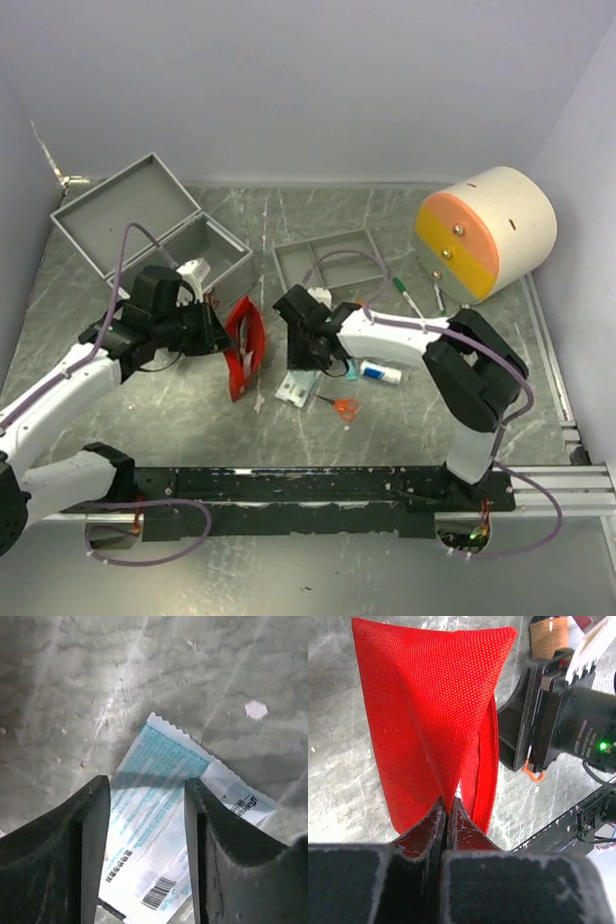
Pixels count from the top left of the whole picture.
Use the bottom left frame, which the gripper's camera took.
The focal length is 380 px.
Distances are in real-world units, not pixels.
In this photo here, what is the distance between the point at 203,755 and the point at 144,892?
86 millimetres

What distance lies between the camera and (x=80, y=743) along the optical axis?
0.15 meters

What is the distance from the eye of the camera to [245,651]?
0.12 metres

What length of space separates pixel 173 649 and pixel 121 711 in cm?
3.2

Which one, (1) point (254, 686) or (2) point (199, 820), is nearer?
(2) point (199, 820)

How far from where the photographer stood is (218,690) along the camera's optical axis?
0.13 meters

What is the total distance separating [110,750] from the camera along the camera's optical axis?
15.3 cm

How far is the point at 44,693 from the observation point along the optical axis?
0.15 meters

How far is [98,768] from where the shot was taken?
0.16m

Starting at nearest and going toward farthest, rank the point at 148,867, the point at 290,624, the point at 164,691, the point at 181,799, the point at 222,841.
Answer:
the point at 222,841 < the point at 290,624 < the point at 164,691 < the point at 181,799 < the point at 148,867

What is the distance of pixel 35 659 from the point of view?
5.48 inches

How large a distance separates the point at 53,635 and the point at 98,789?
2.26 inches

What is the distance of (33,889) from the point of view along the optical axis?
0.07 metres

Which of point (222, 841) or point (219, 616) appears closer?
point (222, 841)

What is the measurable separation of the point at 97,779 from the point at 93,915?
0.05 m

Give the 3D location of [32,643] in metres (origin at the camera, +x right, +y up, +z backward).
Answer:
(-0.045, 0.047, -0.136)

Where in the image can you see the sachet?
[147, 817]

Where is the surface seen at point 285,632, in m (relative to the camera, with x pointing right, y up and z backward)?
(0.041, 0.043, -0.114)
